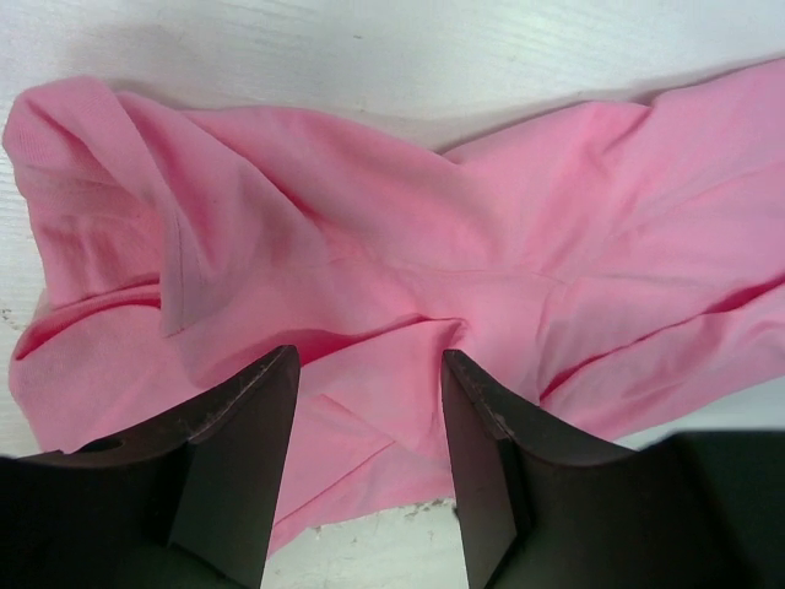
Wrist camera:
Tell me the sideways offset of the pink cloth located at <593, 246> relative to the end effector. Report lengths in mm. Just about 120 mm right.
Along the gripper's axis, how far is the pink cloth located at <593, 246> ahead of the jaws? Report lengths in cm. Close to 11.4 cm.
